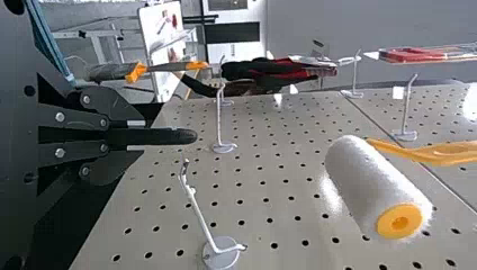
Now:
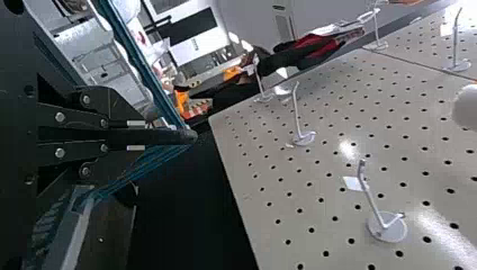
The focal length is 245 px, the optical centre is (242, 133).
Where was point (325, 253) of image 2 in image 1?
[148, 254]
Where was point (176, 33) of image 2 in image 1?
[218, 33]
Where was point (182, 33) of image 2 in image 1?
[225, 35]
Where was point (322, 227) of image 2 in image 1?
[167, 230]
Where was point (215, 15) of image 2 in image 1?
[261, 30]
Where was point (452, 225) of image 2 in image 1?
out of view
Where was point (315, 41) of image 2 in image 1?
[285, 63]
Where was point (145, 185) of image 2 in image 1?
hidden
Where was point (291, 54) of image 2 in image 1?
[256, 67]
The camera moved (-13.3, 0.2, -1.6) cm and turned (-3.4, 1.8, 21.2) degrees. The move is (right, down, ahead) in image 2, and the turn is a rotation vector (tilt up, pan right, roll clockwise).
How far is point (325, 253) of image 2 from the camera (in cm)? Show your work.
In image 1: (148, 254)
Lens distortion: small
Corrected for the turn = (148, 254) rotated by (3.4, -1.8, -21.2) degrees = (189, 264)
Disparity in x = 189 − 325 = -136 px
Pixels from centre = 189 − 242 = -53 px
Depth = (focal length × move right − pixels from centre × move ahead) / disparity = (245 × (-13.3) − (-53) × (-1.6)) / (-136) = (-3258.5 − 84.8) / (-136) = -3343.3 / (-136) = 24.6 cm
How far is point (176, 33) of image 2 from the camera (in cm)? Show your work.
In image 1: (218, 33)
Lens distortion: small
Corrected for the turn = (218, 33) rotated by (3.4, -1.8, -21.2) degrees = (171, 33)
Disparity in x = 171 − 176 = -5 px, too small to triangulate
Depth by eye ≈ 510.9 cm
